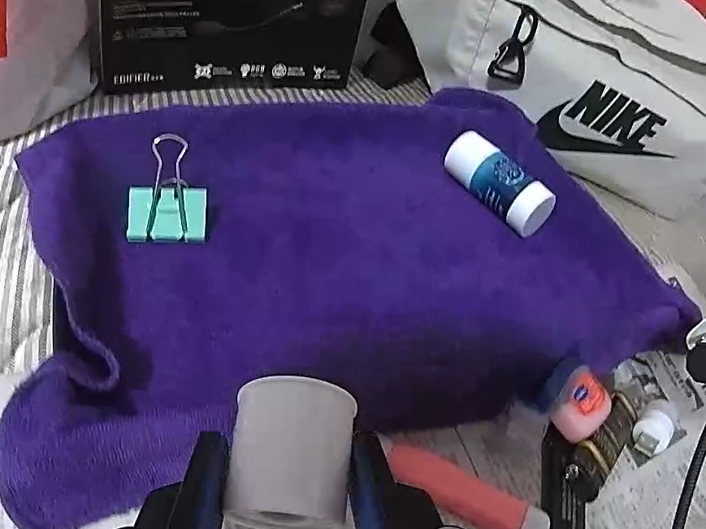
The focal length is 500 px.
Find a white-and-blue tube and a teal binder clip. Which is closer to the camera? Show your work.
White-and-blue tube: pixel (499, 182), depth ≈ 29.1 cm
Teal binder clip: pixel (166, 215), depth ≈ 24.9 cm
Comparison: 24.9 < 29.1
Closer to the camera: teal binder clip
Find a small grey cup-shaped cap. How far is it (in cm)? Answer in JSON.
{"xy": [292, 452], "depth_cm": 10.2}
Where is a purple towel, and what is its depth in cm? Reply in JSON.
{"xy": [334, 260], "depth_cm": 26.1}
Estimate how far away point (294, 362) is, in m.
0.22
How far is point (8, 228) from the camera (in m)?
0.25
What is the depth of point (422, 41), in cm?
38.7
